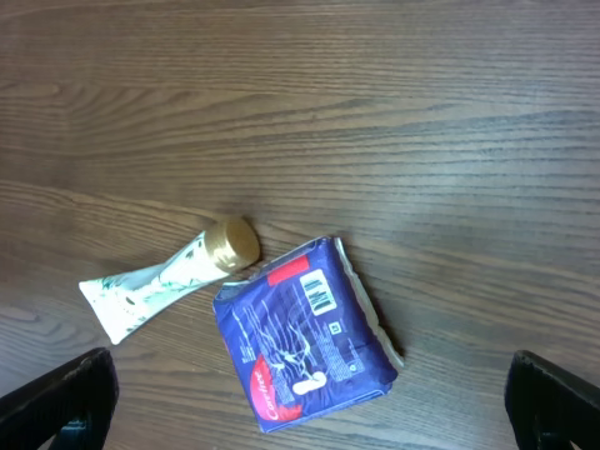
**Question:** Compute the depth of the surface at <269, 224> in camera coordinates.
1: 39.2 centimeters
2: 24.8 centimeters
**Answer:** 1: 39.2 centimeters

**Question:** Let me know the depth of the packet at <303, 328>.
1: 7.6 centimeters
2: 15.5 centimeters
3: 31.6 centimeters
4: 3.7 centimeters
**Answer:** 3: 31.6 centimeters

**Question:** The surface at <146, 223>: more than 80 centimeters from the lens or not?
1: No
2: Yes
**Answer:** 1: No

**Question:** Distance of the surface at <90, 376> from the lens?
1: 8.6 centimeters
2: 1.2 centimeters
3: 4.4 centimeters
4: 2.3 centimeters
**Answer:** 1: 8.6 centimeters

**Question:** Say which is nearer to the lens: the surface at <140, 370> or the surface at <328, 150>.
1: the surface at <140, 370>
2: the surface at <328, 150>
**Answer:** 2: the surface at <328, 150>

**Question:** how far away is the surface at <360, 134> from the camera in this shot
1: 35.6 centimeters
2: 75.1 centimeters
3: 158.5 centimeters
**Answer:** 1: 35.6 centimeters

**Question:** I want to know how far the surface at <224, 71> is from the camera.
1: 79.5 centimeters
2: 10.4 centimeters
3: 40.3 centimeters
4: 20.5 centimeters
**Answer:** 3: 40.3 centimeters

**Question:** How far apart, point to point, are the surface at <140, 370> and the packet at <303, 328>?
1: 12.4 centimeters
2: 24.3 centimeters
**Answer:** 2: 24.3 centimeters

